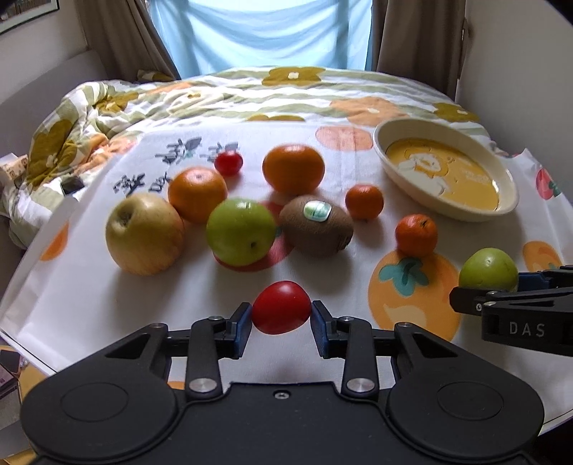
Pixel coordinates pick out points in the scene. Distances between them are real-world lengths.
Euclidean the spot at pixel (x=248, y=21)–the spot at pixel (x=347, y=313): 1.643 m
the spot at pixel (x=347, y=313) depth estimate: 0.190 m
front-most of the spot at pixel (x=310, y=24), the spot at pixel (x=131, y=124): the spot at pixel (x=131, y=124)
